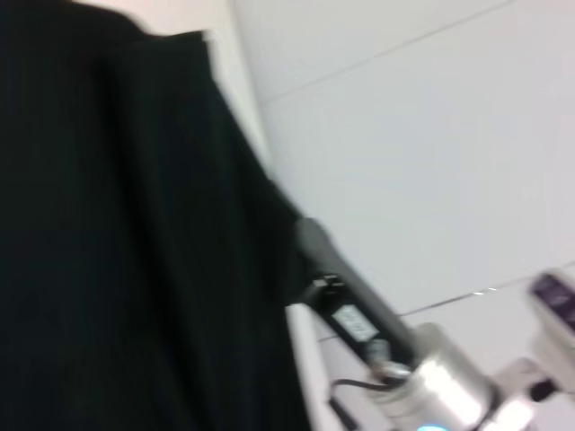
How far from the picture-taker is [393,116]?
2.411 ft

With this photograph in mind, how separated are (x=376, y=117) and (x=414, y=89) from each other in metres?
0.060

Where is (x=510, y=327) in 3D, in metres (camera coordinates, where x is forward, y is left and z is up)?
(0.644, -0.268, -0.126)

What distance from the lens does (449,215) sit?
0.689 m

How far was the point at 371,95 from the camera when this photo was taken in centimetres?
75.0

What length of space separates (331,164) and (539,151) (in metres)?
0.256

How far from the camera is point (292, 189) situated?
759 millimetres

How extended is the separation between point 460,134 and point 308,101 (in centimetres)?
21.2

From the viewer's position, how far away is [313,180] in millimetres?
752

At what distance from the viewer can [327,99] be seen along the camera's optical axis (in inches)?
30.25

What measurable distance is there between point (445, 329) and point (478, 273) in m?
0.078

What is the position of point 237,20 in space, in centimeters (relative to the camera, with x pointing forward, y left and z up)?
(83.6, 6.6, 30.3)

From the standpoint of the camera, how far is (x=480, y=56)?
28.16 inches

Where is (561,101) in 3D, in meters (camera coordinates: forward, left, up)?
(0.675, -0.343, 0.143)

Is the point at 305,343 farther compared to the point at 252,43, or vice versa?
the point at 252,43

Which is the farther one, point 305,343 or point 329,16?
point 329,16

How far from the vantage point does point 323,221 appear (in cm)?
73.6

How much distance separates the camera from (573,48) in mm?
682

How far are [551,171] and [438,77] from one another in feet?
0.608

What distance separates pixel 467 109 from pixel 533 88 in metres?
0.080
